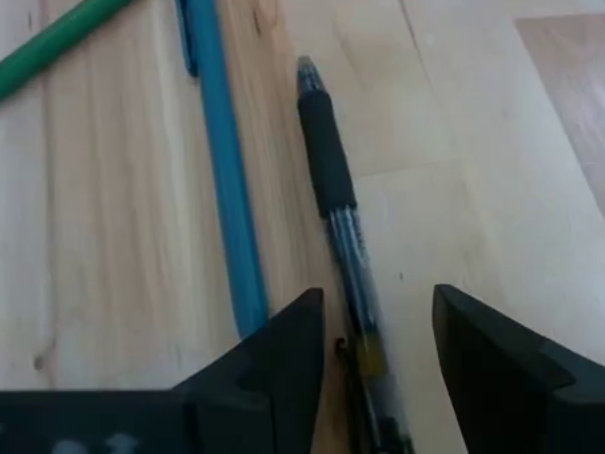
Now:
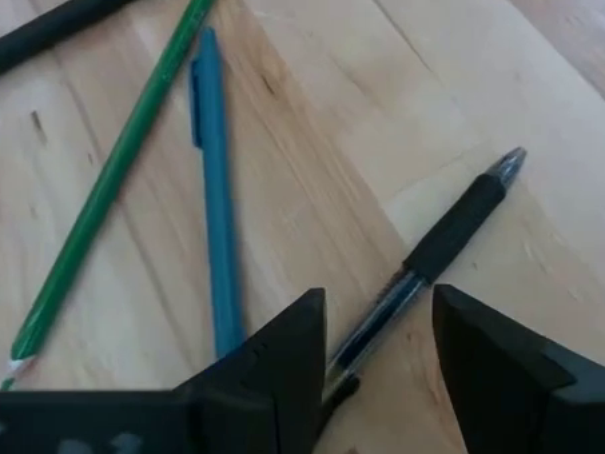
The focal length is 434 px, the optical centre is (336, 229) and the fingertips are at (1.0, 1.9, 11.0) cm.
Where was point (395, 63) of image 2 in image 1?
[394, 51]
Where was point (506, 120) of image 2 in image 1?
[483, 149]
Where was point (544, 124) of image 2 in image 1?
[516, 168]
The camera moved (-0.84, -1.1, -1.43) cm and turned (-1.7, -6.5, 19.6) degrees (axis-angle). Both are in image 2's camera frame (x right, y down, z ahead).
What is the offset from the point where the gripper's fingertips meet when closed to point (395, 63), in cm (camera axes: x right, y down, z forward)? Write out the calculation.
In image 1: (394, 51)
Lens distortion: small
With the camera's turn undone = (394, 51) rotated by (1.7, 6.5, -19.6) degrees = (377, 16)
Parallax in y = 16 - 63 = -47 px
Pixels from centre = 16 - 229 = -213 px
Depth = (focal length * move down - pixels from centre * move ahead) / parallax = (434 * (-1.1) - (-213) * (-1.43)) / (-47) = (-477.4 - 304.59) / (-47) = -781.99 / (-47) = 16.6 cm
Right of the camera = (x - centre x) * depth / focal length = (395 - 336) * 16.6 / 434 = 2.3 cm
Down from the camera = (y - centre y) * depth / focal length = (63 - 229) * 16.6 / 434 = -6.3 cm
Offset = (right, down, depth) - fingertips = (2.3, -6.3, 16.6) - (1.0, 1.9, 11.0) = (1.3, -8.2, 5.6) cm
Would closing now pinch that exact spot? no
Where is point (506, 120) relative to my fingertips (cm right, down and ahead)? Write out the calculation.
In image 1: (483, 149)
Lens distortion: small
With the camera's turn undone = (483, 149) rotated by (1.7, 6.5, -19.6) degrees = (501, 76)
Parallax in y = 76 - 120 = -44 px
Pixels from centre = 76 - 229 = -153 px
Depth = (focal length * move down - pixels from centre * move ahead) / parallax = (434 * (-1.1) - (-153) * (-1.43)) / (-44) = (-477.4 - 218.79) / (-44) = -696.19 / (-44) = 15.8 cm
Right of the camera = (x - centre x) * depth / focal length = (506 - 336) * 15.8 / 434 = 6.2 cm
Down from the camera = (y - centre y) * depth / focal length = (120 - 229) * 15.8 / 434 = -4.0 cm
Offset = (right, down, depth) - fingertips = (6.2, -4.0, 15.8) - (1.0, 1.9, 11.0) = (5.2, -5.9, 4.8) cm
Would closing now pinch that exact spot? no
